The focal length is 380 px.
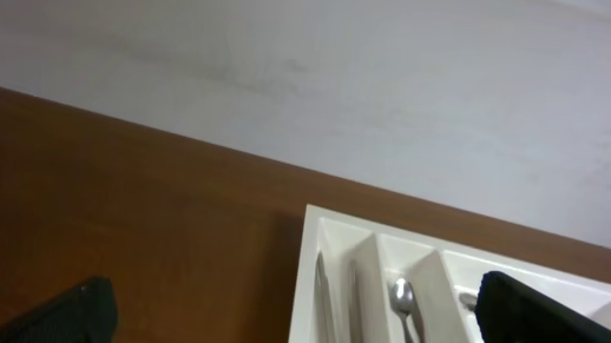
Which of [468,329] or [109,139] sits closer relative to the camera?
[468,329]

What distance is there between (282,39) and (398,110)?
0.711 ft

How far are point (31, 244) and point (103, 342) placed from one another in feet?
1.24

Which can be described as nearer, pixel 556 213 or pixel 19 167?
pixel 19 167

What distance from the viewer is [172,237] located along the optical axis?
450mm

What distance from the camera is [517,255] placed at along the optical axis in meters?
0.61

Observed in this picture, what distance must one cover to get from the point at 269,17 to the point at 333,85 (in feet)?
0.47

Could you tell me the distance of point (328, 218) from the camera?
1.579ft

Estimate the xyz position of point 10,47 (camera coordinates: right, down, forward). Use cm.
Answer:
(-49.0, -20.5, 61.4)

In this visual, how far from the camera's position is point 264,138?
66.2cm

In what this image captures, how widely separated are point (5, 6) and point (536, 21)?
0.81 m

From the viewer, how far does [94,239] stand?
0.41 meters

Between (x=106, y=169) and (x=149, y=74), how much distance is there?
0.18 m

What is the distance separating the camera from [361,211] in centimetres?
60.6

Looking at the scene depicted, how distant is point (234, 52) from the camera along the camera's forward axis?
59.7 cm

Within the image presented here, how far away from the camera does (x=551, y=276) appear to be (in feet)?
1.64

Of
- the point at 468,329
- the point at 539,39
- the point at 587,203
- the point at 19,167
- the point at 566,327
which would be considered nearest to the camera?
the point at 566,327

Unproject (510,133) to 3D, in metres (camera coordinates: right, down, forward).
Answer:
(0.336, -0.062, 0.629)

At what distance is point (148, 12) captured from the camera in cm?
57.6

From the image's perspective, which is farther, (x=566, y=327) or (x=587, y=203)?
(x=587, y=203)

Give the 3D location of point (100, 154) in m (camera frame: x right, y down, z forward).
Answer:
(-0.298, -0.024, 0.551)

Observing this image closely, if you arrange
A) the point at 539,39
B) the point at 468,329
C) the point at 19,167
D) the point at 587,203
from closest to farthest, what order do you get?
the point at 468,329, the point at 19,167, the point at 539,39, the point at 587,203

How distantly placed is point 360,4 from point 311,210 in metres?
0.31
